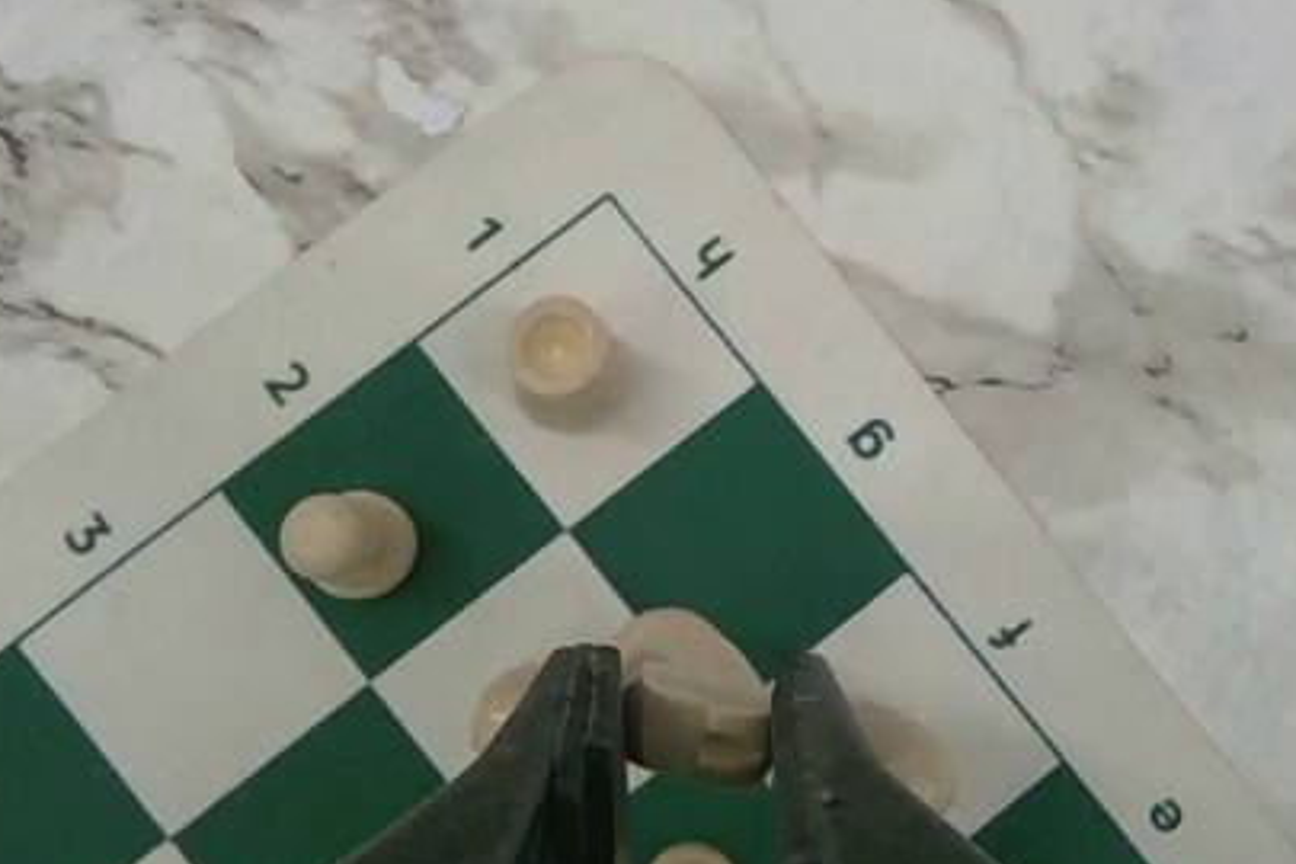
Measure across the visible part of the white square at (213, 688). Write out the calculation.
True size ≈ 3.6 cm
Opposite edges: (119, 569), (268, 757)
Size in the image = √((268 − 119)² + (757 − 569)²) = 240 px
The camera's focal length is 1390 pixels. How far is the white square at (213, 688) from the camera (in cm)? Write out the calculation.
Distance = focal length × true size / size in the image = 1390 × 3.6 / 240 = 20.9 cm
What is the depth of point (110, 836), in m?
0.204
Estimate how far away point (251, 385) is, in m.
0.211
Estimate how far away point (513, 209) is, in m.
0.215
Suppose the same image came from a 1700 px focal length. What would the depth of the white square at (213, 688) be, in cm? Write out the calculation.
Distance = focal length × true size / size in the image = 1700 × 3.6 / 240 = 25.5 cm
